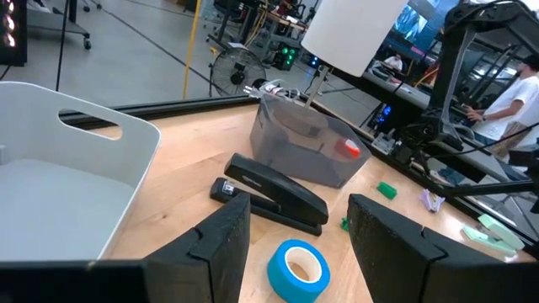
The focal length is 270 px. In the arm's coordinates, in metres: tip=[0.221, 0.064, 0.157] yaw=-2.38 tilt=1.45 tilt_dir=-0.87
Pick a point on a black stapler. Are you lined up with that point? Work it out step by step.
Black stapler: pixel (296, 209)
Spot straight below the gripper: below the picture
Offset right in the picture: about 0.084 m
Offset up in the picture: about 0.187 m
Picture right, in the arm's axes = (cos(yaw), sin(yaw)) = (cos(-2.38), sin(-2.38)) = (-0.724, -0.690)
Picture up, in the arm's axes = (-sin(yaw), cos(yaw)) = (0.690, -0.724)
Move = offset right * picture right + offset up * picture up = 0.084 * (-0.724, -0.690) + 0.187 * (0.690, -0.724) = (0.068, -0.193) m
Target = tip + move = (0.221, 0.064) + (0.068, -0.193) = (0.289, -0.129) m
Distance to move = sqrt(0.068^2 + (-0.193)^2) = 0.205 m
Lined up (within 0.02 m)? 0.205 >= 0.02, so no
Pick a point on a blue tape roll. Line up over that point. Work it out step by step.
Blue tape roll: pixel (300, 290)
Spot straight below the gripper: below the picture
Offset right in the picture: about 0.084 m
Offset up in the picture: about 0.078 m
Picture right, in the arm's axes = (cos(yaw), sin(yaw)) = (cos(-2.38), sin(-2.38)) = (-0.724, -0.690)
Picture up, in the arm's axes = (-sin(yaw), cos(yaw)) = (0.690, -0.724)
Move = offset right * picture right + offset up * picture up = 0.084 * (-0.724, -0.690) + 0.078 * (0.690, -0.724) = (-0.007, -0.114) m
Target = tip + move = (0.221, 0.064) + (-0.007, -0.114) = (0.214, -0.050) m
Distance to move = sqrt((-0.007)^2 + (-0.114)^2) = 0.114 m
Lined up already (within 0.02 m)? 0.114 >= 0.02, so no
